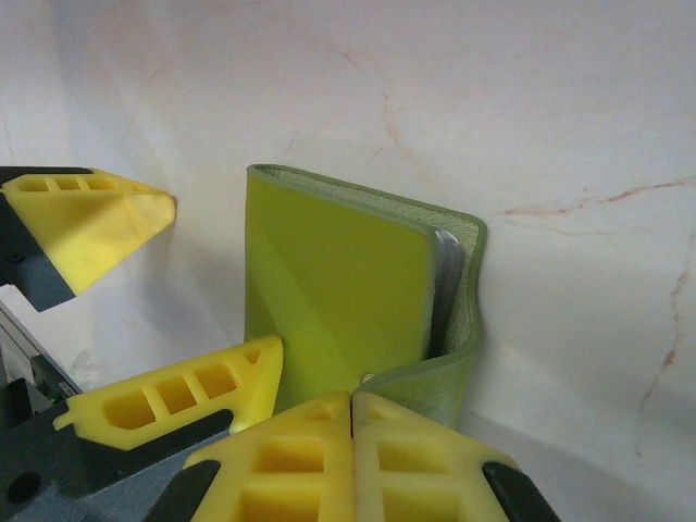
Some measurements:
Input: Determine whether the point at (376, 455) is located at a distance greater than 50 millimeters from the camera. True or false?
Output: True.
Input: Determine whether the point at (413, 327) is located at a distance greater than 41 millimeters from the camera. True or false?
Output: True.
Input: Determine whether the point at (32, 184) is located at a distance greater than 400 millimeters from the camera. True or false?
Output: False.
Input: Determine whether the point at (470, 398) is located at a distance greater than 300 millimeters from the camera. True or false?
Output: False.
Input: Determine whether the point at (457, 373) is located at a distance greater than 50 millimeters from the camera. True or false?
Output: True.
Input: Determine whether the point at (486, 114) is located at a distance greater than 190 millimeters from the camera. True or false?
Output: False.
